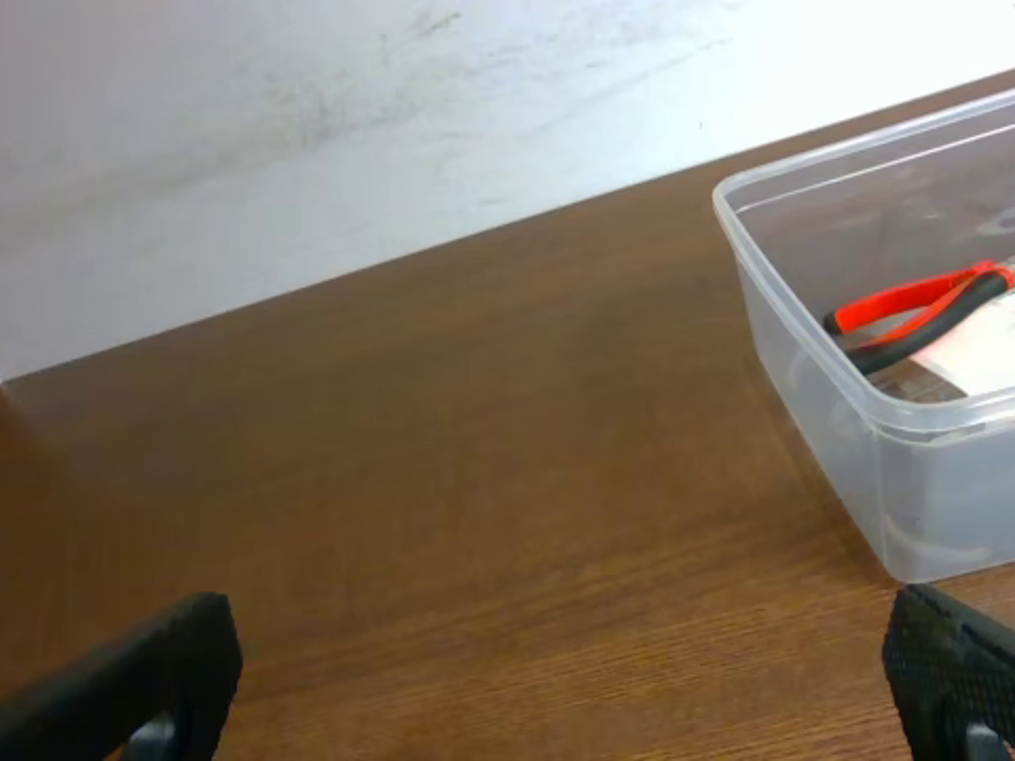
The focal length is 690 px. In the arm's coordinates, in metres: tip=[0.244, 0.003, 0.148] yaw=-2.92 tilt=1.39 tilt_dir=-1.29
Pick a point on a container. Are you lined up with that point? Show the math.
Container: at (984, 478)
Spot straight below the gripper: below the picture
Error right in the picture ≈ 0.107 m
Error up in the picture ≈ 0.097 m
Picture right, in the arm's axes = (cos(yaw), sin(yaw)) = (cos(-2.92), sin(-2.92)) = (-0.976, -0.220)
Picture up, in the arm's axes = (-sin(yaw), cos(yaw)) = (0.220, -0.976)
Move = error right * picture right + error up * picture up = 0.107 * (-0.976, -0.220) + 0.097 * (0.220, -0.976) = (-0.083, -0.118) m
Goal = tip + move = (0.244, 0.003) + (-0.083, -0.118) = (0.161, -0.115) m
Length of the move = sqrt((-0.083)^2 + (-0.118)^2) = 0.144 m
Lined up (within 0.02 m)? 0.144 >= 0.02, so no
